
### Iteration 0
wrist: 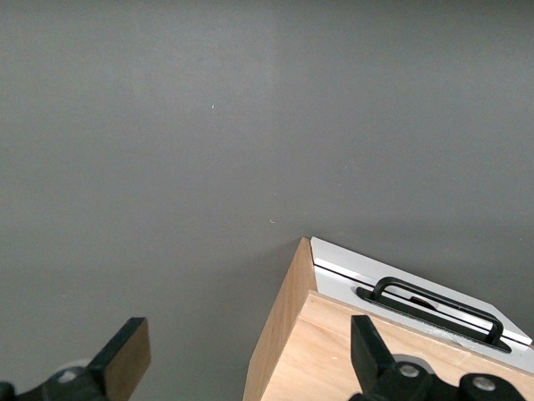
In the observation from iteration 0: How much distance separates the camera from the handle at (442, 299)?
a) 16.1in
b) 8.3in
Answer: a) 16.1in

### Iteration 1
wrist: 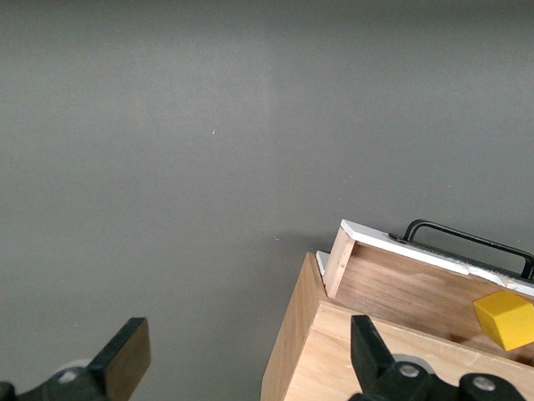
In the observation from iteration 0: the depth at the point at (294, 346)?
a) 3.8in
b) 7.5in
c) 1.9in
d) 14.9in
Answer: d) 14.9in
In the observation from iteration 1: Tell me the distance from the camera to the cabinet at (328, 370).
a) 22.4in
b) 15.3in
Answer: b) 15.3in
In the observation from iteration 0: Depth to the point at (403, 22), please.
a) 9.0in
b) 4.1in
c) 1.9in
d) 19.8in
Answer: d) 19.8in
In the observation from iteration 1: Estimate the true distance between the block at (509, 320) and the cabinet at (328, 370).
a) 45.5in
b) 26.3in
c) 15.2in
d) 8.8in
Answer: d) 8.8in
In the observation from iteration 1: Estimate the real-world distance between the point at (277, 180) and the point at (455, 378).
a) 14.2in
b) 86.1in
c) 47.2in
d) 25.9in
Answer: a) 14.2in
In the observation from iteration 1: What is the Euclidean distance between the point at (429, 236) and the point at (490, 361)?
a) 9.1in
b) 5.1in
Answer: a) 9.1in
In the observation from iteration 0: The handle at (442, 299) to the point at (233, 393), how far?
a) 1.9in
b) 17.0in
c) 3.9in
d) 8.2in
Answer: b) 17.0in
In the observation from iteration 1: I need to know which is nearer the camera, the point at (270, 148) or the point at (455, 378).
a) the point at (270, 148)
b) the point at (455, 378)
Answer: b) the point at (455, 378)
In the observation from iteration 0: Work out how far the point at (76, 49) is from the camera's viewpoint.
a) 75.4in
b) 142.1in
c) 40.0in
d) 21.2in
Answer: d) 21.2in
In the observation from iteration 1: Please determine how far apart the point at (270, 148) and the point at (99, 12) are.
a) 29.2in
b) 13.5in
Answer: b) 13.5in
